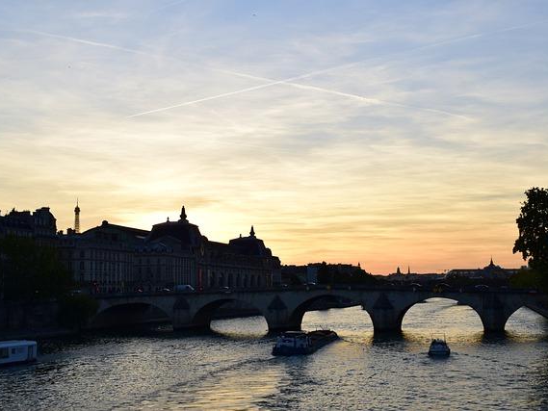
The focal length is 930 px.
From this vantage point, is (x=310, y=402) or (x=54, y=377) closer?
(x=310, y=402)

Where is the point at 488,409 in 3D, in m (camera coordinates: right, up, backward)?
(14.03, -13.34, -60.70)

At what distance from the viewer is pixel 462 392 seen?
67333 millimetres

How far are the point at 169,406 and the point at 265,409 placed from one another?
6542 mm

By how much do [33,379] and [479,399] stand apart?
35508 millimetres

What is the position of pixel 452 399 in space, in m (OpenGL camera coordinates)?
(12.30, -13.43, -64.16)

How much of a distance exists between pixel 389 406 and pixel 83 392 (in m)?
22.7

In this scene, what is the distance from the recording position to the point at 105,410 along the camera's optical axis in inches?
2426

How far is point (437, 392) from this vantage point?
67.5 meters

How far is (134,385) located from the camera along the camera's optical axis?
71898 mm

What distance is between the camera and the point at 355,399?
213ft

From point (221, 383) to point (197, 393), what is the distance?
189 inches

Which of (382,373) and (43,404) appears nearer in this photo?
(43,404)

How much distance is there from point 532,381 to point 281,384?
63.4ft

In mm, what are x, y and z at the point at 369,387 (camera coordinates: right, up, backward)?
(7203, -13753, -70258)

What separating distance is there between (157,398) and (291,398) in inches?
375

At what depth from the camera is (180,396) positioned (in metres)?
66.7

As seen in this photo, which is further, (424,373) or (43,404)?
(424,373)

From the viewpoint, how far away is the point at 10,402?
64205 millimetres

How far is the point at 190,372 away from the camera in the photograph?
78932mm

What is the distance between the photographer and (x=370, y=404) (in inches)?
2481
